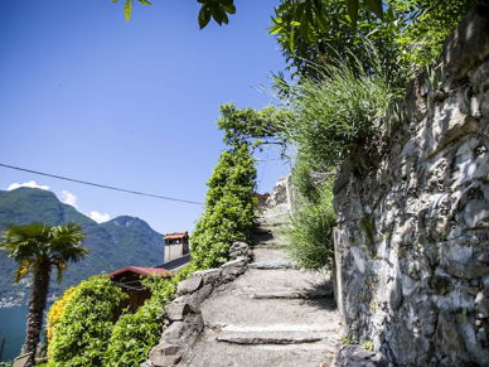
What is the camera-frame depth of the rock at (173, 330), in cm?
338.1
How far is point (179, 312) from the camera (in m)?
3.71
